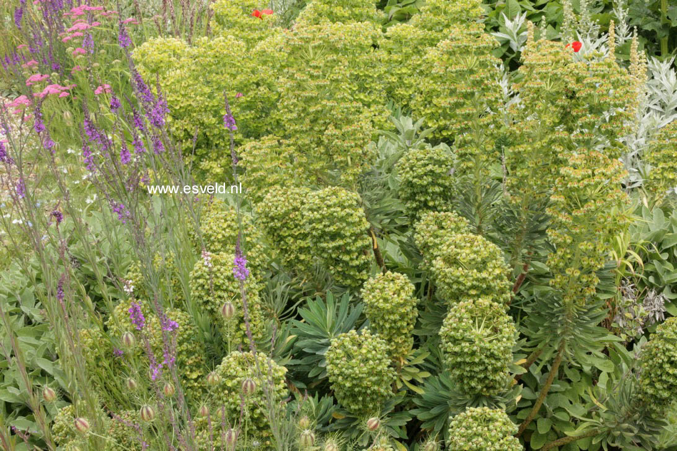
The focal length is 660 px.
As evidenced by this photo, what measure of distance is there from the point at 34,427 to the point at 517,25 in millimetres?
4888

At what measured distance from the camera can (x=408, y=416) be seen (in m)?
2.57

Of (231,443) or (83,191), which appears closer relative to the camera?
(231,443)

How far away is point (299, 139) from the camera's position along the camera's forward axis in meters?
3.38

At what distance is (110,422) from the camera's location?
7.71 ft

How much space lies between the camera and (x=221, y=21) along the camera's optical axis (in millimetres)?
4844

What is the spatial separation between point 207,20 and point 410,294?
4.78 metres

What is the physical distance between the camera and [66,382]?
94.7 inches

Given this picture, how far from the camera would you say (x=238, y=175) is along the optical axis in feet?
13.9

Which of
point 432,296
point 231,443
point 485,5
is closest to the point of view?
point 231,443

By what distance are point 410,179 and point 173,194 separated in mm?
1033

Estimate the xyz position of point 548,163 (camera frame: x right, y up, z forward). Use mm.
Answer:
(839, 246, 2641)

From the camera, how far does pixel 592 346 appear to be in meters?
2.67

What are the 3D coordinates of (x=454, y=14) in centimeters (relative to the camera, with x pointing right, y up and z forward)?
(74, 135, 424)

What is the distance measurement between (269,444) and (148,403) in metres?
0.48

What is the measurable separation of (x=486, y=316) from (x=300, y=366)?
0.93 meters

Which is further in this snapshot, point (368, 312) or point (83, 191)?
point (83, 191)

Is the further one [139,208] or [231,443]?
[139,208]

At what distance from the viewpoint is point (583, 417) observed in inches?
108

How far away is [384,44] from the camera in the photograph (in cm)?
464

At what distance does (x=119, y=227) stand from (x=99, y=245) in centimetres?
62

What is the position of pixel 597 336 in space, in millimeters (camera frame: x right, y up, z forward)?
(1075, -460, 2754)

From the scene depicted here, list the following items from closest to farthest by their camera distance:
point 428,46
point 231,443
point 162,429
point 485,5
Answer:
point 231,443 → point 162,429 → point 428,46 → point 485,5
